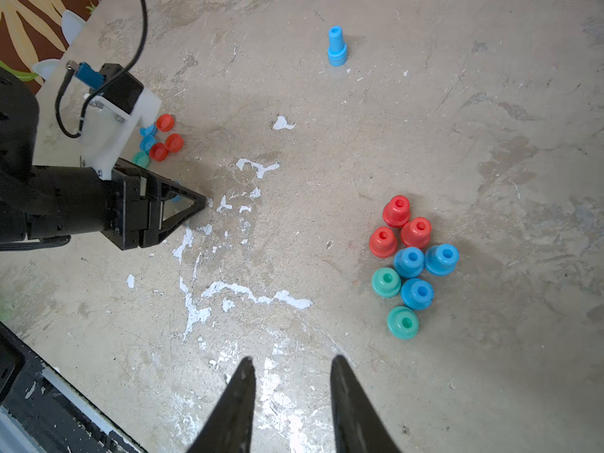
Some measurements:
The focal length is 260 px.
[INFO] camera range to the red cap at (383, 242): 22.8 cm
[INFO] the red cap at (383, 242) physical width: 2.6 cm
